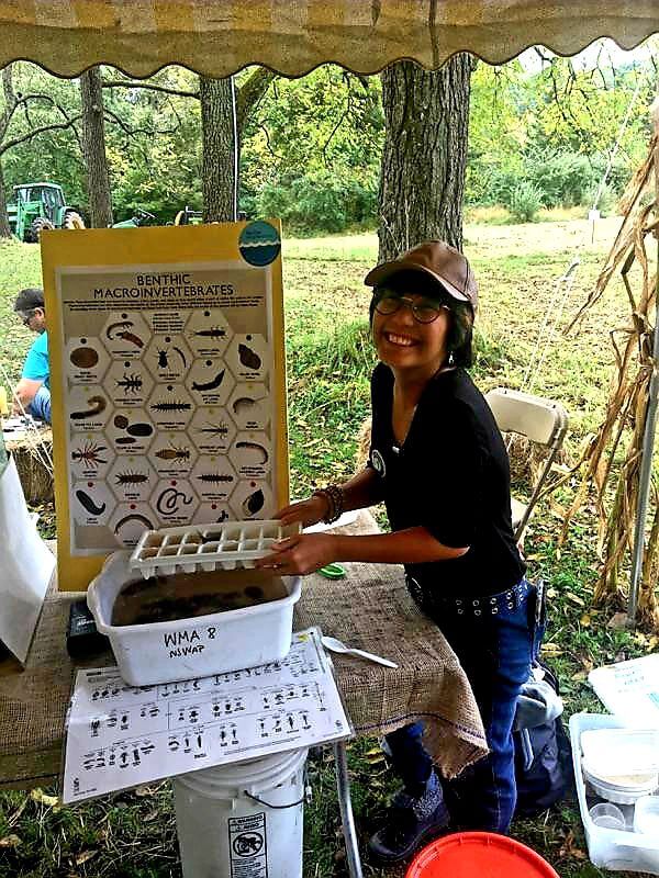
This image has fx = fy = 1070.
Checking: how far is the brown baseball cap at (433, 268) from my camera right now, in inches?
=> About 74.6 in
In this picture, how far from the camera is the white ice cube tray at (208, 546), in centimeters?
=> About 181.1 cm
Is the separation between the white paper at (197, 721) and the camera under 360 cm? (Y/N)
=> Y
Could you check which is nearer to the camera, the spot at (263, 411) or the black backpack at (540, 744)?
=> The spot at (263, 411)
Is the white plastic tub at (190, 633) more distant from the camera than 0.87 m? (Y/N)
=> Y
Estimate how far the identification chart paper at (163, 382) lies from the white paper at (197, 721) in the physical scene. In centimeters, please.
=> About 61.4 cm
